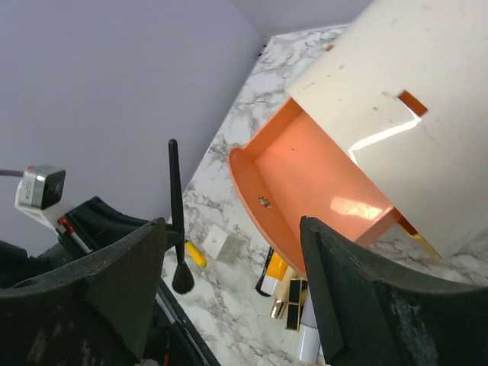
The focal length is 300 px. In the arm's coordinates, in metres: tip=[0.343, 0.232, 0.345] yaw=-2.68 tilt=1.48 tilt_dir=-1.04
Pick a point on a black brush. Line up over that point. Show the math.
Black brush: pixel (184, 282)
Where the gripper would land: (418, 314)
Gap right in the image ≈ -0.208 m
Gap up in the image ≈ 0.039 m
Image right, in the arm's axes = (cos(yaw), sin(yaw)) = (cos(-2.68), sin(-2.68)) = (-0.895, -0.445)
Image up, in the arm's axes = (-sin(yaw), cos(yaw)) = (0.445, -0.895)
Move = gap right × image right + gap up × image up = -0.208 × (-0.895, -0.445) + 0.039 × (0.445, -0.895) = (0.204, 0.058) m
New position = tip + move = (0.343, 0.232) + (0.204, 0.058) = (0.547, 0.290) m
Distance to move = √(0.204² + 0.058²) = 0.212 m
Lined up to begin with (within 0.02 m)? 0.212 ≥ 0.02, so no
